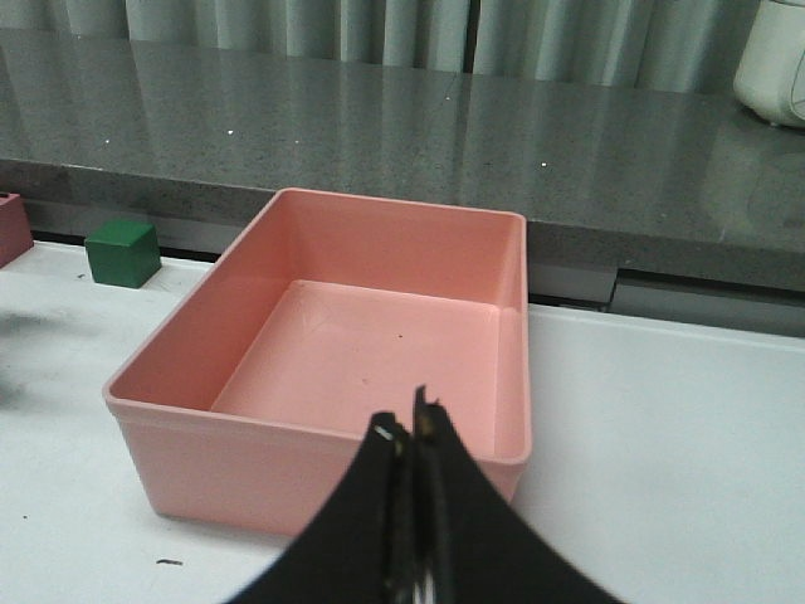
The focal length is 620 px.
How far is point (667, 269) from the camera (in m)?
0.596
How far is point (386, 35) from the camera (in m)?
1.145
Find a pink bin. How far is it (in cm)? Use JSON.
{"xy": [347, 301], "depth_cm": 61.7}
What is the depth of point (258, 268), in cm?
54.8
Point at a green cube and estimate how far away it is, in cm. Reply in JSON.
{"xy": [123, 248], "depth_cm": 60.2}
